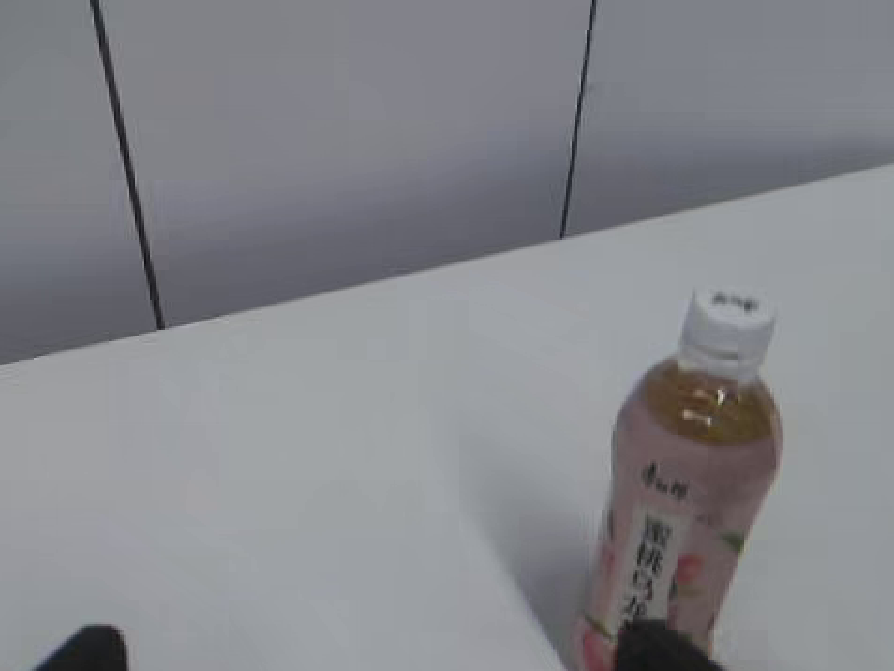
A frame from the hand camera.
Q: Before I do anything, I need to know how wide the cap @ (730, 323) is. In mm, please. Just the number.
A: 29
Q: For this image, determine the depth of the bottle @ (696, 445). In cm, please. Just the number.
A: 35
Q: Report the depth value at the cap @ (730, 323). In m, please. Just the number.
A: 0.33
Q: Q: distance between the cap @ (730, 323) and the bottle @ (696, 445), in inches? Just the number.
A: 2
